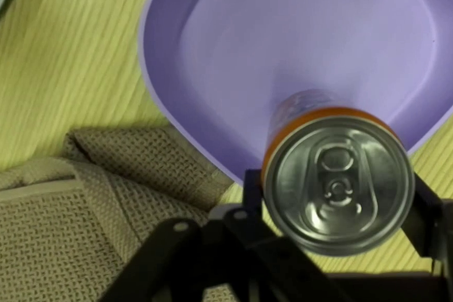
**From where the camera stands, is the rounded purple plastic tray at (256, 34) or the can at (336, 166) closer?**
The can

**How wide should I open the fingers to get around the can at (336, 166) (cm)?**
5.7 centimeters

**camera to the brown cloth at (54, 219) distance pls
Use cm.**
25.4 centimeters

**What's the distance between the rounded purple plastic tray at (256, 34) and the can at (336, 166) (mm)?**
142 millimeters

